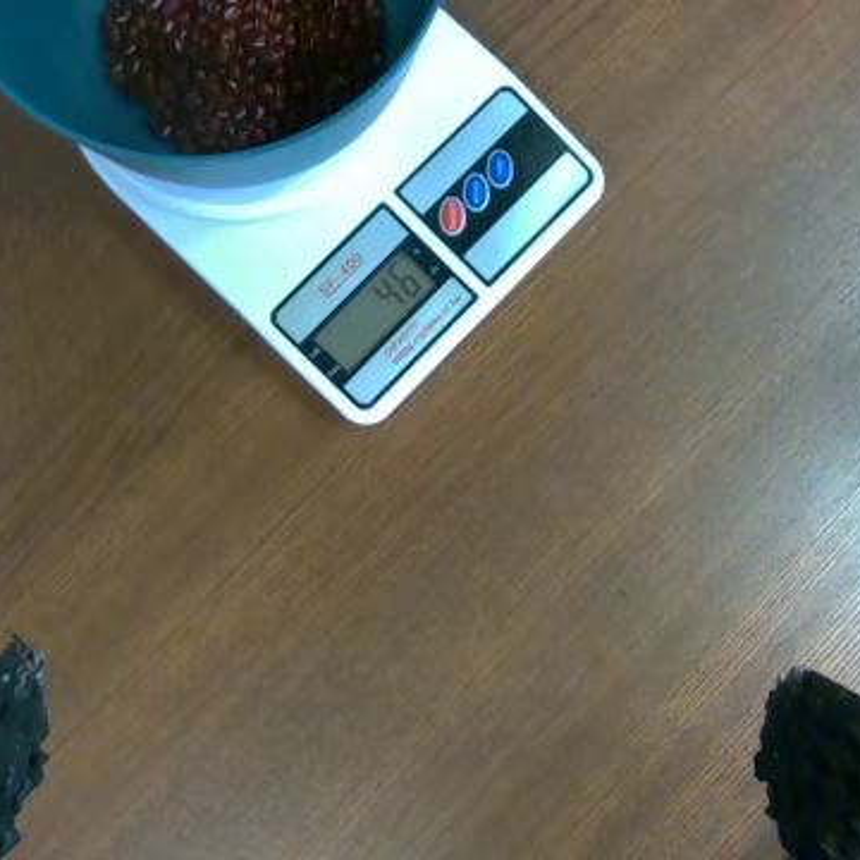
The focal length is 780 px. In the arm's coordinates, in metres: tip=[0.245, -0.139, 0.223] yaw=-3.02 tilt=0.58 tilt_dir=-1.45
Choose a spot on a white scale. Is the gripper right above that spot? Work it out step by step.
White scale: pixel (364, 254)
Going straight down, the gripper lands at: (416, 581)
Gap right in the picture ≈ -0.022 m
Gap up in the picture ≈ 0.133 m
Picture right, in the arm's axes = (cos(yaw), sin(yaw)) = (cos(-3.02), sin(-3.02)) = (-0.993, -0.121)
Picture up, in the arm's axes = (-sin(yaw), cos(yaw)) = (0.121, -0.993)
Move = gap right × picture right + gap up × picture up = -0.022 × (-0.993, -0.121) + 0.133 × (0.121, -0.993) = (0.038, -0.129) m
New position = tip + move = (0.245, -0.139) + (0.038, -0.129) = (0.283, -0.268) m
Length of the move = √(0.038² + (-0.129)²) = 0.134 m
Lined up (within 0.02 m)? 0.134 ≥ 0.02, so no
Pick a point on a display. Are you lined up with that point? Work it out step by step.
Display: pixel (402, 285)
Going straight down, the gripper lands at: (416, 581)
Gap right in the picture ≈ -0.006 m
Gap up in the picture ≈ 0.121 m
Picture right, in the arm's axes = (cos(yaw), sin(yaw)) = (cos(-3.02), sin(-3.02)) = (-0.993, -0.121)
Picture up, in the arm's axes = (-sin(yaw), cos(yaw)) = (0.121, -0.993)
Move = gap right × picture right + gap up × picture up = -0.006 × (-0.993, -0.121) + 0.121 × (0.121, -0.993) = (0.021, -0.119) m
New position = tip + move = (0.245, -0.139) + (0.021, -0.119) = (0.266, -0.258) m
Length of the move = √(0.021² + (-0.119)²) = 0.121 m
Lined up (within 0.02 m)? 0.121 ≥ 0.02, so no
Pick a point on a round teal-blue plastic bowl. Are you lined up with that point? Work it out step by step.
Round teal-blue plastic bowl: pixel (29, 39)
Going straight down, the gripper lands at: (416, 581)
Gap right in the picture ≈ -0.139 m
Gap up in the picture ≈ 0.194 m
Picture right, in the arm's axes = (cos(yaw), sin(yaw)) = (cos(-3.02), sin(-3.02)) = (-0.993, -0.121)
Picture up, in the arm's axes = (-sin(yaw), cos(yaw)) = (0.121, -0.993)
Move = gap right × picture right + gap up × picture up = -0.139 × (-0.993, -0.121) + 0.194 × (0.121, -0.993) = (0.162, -0.176) m
New position = tip + move = (0.245, -0.139) + (0.162, -0.176) = (0.407, -0.315) m
Length of the move = √(0.162² + (-0.176)²) = 0.239 m
Lined up (within 0.02 m)? 0.239 ≥ 0.02, so no
